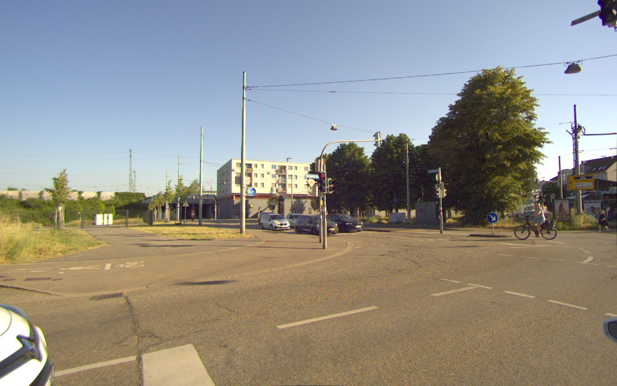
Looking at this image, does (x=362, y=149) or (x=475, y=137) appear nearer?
(x=475, y=137)

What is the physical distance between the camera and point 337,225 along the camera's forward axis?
22.5 metres

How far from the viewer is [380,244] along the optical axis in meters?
14.1

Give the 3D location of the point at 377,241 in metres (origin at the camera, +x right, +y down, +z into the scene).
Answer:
(3.22, 2.14, 15.28)

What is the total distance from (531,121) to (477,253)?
30242 mm

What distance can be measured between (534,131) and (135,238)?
3603cm

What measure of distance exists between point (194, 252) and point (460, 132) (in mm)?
32550

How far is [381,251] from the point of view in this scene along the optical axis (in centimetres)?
1188

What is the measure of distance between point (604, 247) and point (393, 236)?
346 inches

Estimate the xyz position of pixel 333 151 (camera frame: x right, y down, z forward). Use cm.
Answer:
(406, -758, 5724)

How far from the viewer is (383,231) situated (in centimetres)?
2163

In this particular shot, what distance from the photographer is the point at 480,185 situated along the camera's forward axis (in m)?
31.5

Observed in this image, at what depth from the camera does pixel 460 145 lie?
31.7 m

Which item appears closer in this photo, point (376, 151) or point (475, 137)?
point (475, 137)

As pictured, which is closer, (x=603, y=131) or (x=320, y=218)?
(x=320, y=218)

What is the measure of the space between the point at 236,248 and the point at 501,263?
361 inches

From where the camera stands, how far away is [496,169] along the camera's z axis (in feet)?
106

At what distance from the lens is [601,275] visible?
21.8 feet

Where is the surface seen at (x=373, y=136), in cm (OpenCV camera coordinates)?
(373, -338, 1890)

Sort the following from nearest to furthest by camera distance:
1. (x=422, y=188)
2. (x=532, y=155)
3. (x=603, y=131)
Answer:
(x=603, y=131)
(x=532, y=155)
(x=422, y=188)

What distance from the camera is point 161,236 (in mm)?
17429

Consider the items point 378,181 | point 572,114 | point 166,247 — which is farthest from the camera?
point 378,181

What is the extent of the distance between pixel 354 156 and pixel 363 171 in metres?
3.10
